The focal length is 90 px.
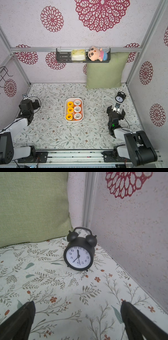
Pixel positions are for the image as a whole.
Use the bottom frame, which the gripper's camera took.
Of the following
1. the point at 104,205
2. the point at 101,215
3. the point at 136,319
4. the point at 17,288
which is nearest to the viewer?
the point at 136,319

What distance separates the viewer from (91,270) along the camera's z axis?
0.296 metres

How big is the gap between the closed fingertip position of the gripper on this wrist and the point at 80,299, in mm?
138

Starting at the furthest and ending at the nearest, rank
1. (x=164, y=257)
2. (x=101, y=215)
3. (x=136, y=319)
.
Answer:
(x=101, y=215)
(x=164, y=257)
(x=136, y=319)

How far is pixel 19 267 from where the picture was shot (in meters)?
0.272

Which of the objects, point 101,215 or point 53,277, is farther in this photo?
point 101,215

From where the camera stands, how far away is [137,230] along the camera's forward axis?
0.316 metres

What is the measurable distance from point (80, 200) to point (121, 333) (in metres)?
0.522

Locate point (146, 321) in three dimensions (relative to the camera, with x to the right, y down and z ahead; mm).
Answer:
(45, 44, 73)

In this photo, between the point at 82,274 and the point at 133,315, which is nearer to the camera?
the point at 133,315

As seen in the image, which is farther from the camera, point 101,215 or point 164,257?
point 101,215

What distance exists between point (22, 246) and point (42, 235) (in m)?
0.081

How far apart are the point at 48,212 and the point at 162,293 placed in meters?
0.428

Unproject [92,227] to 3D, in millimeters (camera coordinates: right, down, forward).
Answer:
(44, -152, 539)

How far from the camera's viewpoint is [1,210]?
10.18 inches

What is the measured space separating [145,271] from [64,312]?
273 mm

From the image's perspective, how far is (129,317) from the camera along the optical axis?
0.092 meters

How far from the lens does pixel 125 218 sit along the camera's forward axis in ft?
1.133

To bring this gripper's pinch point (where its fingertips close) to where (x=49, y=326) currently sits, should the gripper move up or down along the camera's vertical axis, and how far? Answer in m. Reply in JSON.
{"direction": "down", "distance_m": 0.078}

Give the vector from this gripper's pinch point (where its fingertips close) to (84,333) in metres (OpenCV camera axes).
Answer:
(0.006, 0.087, 0.084)

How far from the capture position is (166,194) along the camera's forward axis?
23.7cm

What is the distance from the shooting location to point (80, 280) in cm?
26.5

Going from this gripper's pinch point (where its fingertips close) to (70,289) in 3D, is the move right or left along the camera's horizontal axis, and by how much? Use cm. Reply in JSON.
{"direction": "left", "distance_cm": 3.0}

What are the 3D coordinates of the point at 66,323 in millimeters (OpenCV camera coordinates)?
(-35, 124, 187)

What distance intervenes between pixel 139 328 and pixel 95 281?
0.193 metres

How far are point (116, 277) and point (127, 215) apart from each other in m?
0.205

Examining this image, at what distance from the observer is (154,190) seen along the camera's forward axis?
0.257m
